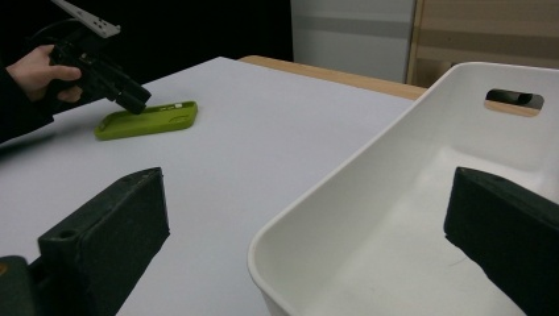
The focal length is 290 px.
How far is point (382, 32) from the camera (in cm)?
142.2
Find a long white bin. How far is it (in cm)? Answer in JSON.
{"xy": [353, 256], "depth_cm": 21.4}
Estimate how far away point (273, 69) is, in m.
0.65
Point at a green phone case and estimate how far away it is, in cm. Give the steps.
Location: (168, 117)
Edges: (95, 128), (196, 113)
Apparent size = √((196 − 95)² + (128 − 113)²) = 102 px
True size ≈ 15.5 cm
Depth = focal length × true size / apparent size = 290 × 15.5 / 102 = 44.1 cm
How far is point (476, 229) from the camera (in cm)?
8.5
